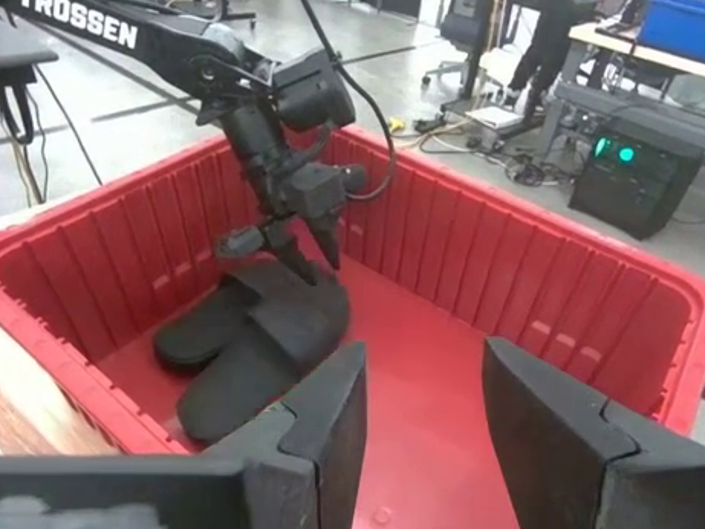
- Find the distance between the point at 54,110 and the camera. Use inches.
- About 122.0 inches.
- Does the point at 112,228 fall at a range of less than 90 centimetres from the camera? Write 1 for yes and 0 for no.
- 1
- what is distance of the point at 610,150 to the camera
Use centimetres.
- Roughly 254.1 centimetres from the viewpoint.
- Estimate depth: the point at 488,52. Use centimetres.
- 342.3 centimetres from the camera.
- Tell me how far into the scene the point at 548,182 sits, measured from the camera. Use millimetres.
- Approximately 2967 millimetres.
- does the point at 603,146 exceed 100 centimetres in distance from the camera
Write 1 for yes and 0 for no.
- 1
